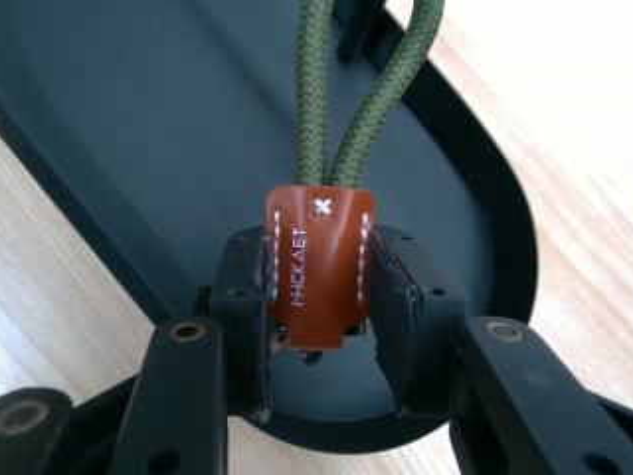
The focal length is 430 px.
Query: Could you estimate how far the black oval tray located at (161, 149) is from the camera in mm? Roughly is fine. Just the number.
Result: 192
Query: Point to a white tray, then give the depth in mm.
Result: can't see any white tray
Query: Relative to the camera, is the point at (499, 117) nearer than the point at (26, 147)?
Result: no
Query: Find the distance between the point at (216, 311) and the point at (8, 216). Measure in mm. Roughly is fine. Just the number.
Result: 161
